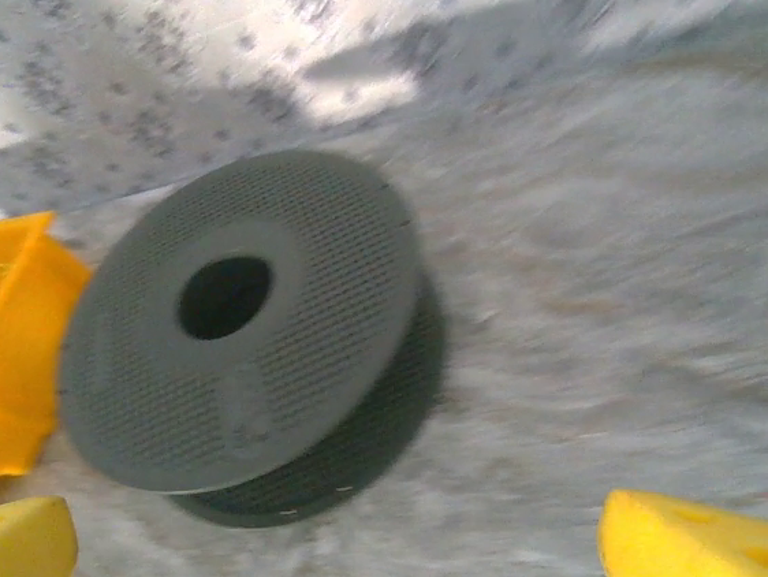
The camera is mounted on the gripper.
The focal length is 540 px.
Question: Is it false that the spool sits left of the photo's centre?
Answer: No

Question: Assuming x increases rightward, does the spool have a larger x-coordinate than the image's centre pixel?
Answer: No

